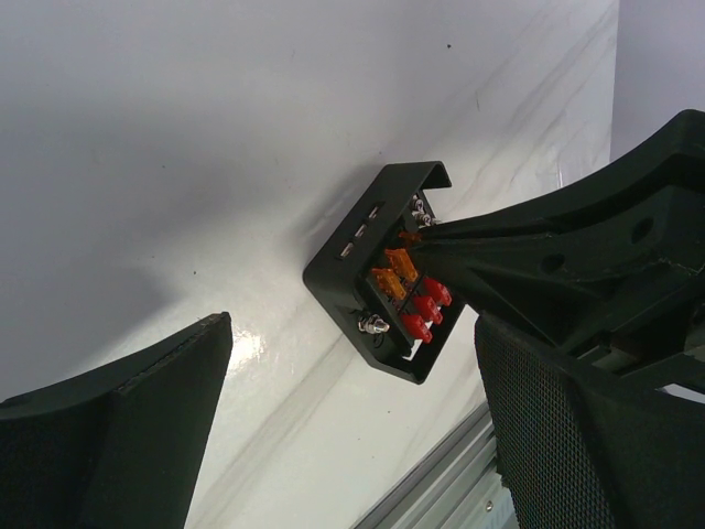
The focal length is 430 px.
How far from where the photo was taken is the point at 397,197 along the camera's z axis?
0.206 m

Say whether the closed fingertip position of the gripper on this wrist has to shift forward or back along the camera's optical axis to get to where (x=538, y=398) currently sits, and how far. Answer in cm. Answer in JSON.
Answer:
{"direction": "back", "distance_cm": 5.0}

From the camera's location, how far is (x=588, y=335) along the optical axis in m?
0.139

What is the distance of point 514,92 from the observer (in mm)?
335

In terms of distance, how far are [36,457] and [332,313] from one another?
15.3cm

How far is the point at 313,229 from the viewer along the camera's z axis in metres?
0.202

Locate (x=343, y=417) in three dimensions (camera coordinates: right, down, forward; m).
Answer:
(-0.005, 0.082, 0.234)

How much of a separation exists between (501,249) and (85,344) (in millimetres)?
148

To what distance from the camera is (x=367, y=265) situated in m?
0.186

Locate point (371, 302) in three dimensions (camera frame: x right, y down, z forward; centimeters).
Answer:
(0.9, 1.6, 19.5)

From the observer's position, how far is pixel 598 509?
7.6cm

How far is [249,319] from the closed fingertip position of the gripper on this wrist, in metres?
0.049

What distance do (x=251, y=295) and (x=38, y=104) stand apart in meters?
0.096

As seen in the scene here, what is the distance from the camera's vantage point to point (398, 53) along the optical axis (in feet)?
0.748

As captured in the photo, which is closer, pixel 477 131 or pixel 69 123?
pixel 69 123

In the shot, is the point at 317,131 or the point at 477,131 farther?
the point at 477,131

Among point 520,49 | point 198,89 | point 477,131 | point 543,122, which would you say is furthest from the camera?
point 543,122

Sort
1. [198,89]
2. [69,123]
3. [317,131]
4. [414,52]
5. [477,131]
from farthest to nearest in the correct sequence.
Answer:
[477,131] → [414,52] → [317,131] → [198,89] → [69,123]

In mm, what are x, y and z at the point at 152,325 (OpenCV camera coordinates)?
(-71, 21, 152)

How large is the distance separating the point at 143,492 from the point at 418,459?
0.793 ft

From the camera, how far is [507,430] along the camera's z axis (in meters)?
0.119

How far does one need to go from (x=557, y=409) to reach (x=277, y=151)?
14.2cm

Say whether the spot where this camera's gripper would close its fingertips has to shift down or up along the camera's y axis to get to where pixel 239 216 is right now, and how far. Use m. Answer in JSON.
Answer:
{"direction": "up", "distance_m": 0.038}

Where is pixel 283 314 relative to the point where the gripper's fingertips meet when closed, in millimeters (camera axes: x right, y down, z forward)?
(-25, 4, 45)

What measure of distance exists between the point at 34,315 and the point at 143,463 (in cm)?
6.8

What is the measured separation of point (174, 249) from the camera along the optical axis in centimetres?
15.5

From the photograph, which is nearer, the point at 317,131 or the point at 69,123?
the point at 69,123
